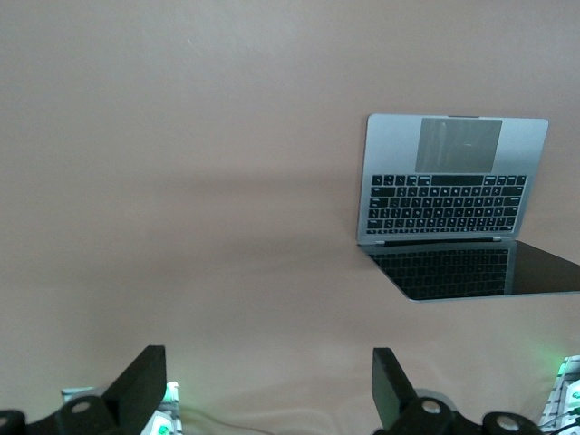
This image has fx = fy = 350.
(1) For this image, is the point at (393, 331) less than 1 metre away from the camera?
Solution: yep
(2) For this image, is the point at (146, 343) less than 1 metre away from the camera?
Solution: yep
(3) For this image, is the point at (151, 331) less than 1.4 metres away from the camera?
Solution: yep
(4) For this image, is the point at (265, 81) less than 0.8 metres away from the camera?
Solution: yep
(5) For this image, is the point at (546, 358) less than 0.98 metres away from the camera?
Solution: yep
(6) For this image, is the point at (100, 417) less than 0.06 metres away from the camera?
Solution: nope
